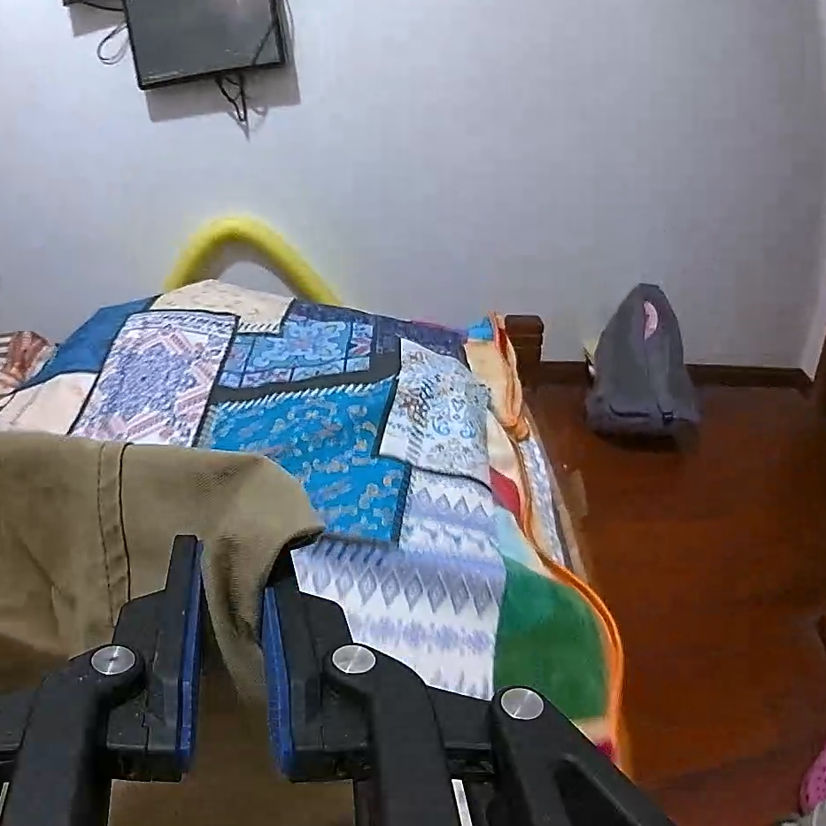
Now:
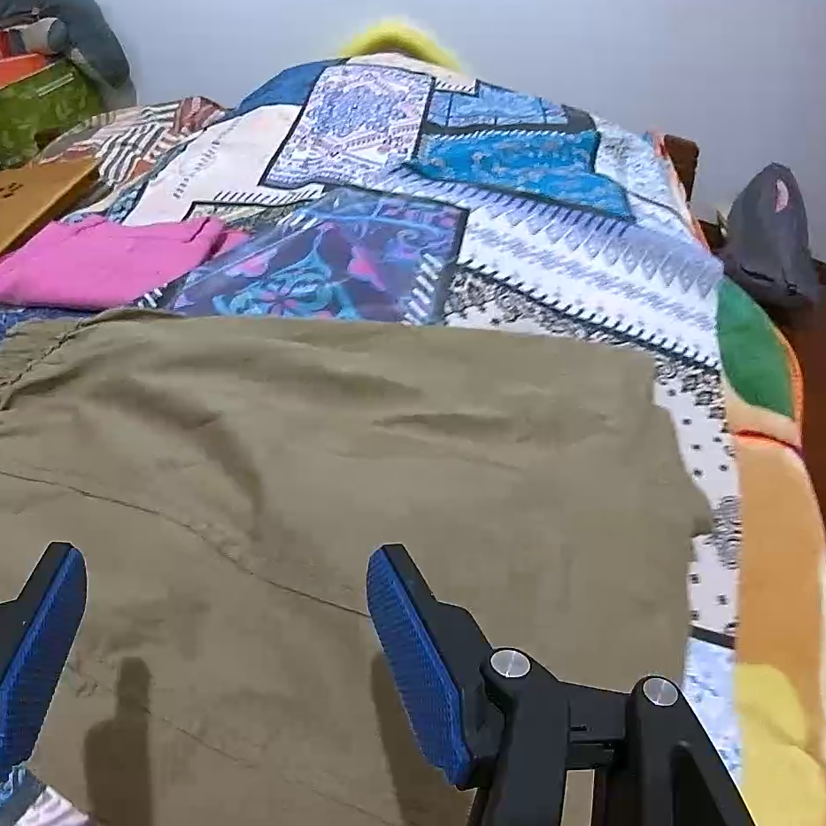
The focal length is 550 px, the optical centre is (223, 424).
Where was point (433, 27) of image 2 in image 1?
[274, 216]
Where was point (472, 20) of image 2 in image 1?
[313, 202]
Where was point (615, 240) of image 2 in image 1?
[372, 569]
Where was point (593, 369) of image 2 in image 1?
hidden
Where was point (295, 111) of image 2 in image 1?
[89, 381]
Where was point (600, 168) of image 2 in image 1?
[387, 443]
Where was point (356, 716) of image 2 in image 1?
out of view
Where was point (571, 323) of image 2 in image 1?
hidden
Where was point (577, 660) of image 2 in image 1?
out of view
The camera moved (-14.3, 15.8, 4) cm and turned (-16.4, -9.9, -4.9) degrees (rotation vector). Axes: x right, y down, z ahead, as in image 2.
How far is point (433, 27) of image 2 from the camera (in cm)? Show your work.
Same point in image 1: (274, 216)
Lens distortion: too large to triangulate
Depth by eye: about 114.3 cm
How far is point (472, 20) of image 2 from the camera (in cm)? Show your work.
Same point in image 1: (313, 202)
Lens distortion: too large to triangulate
Depth by eye: about 107.5 cm
